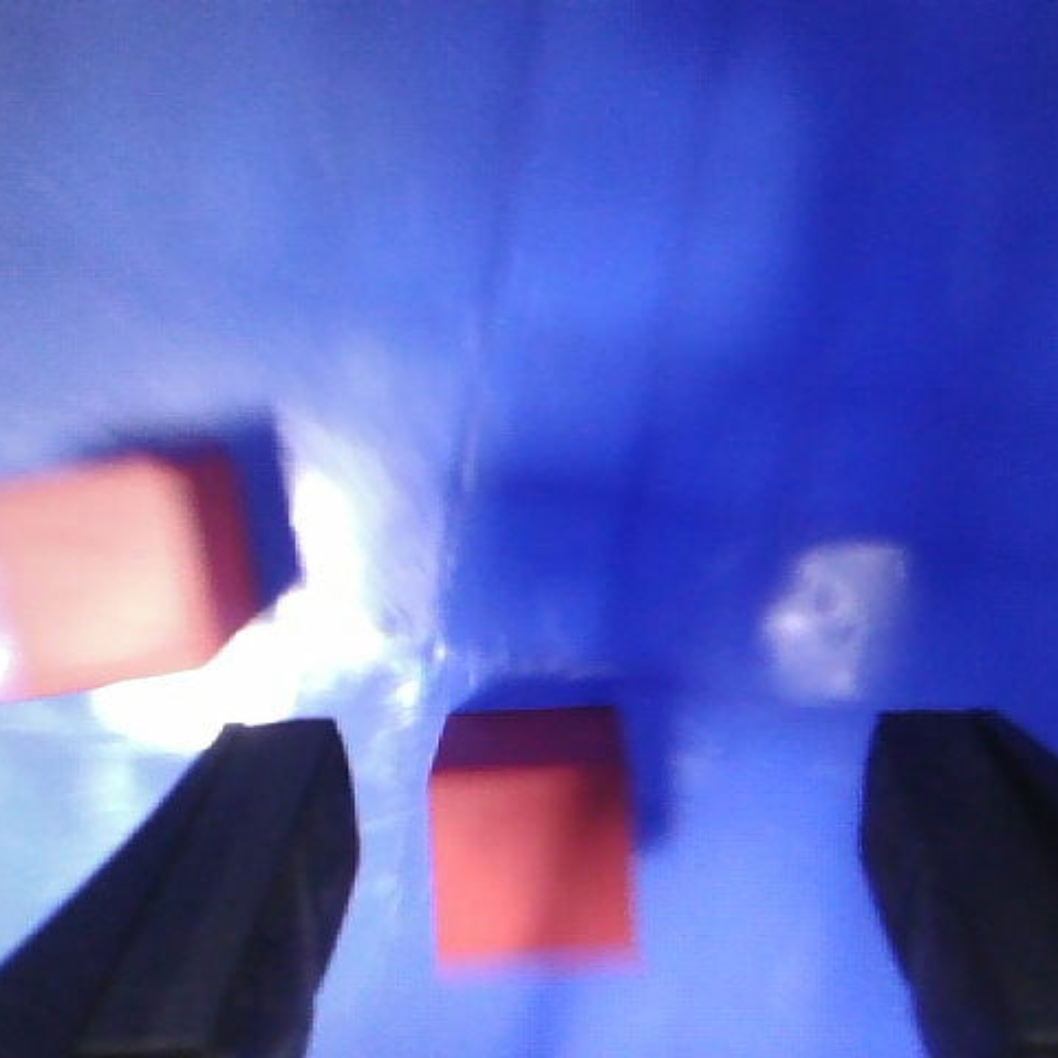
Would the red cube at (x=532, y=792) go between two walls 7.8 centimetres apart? yes
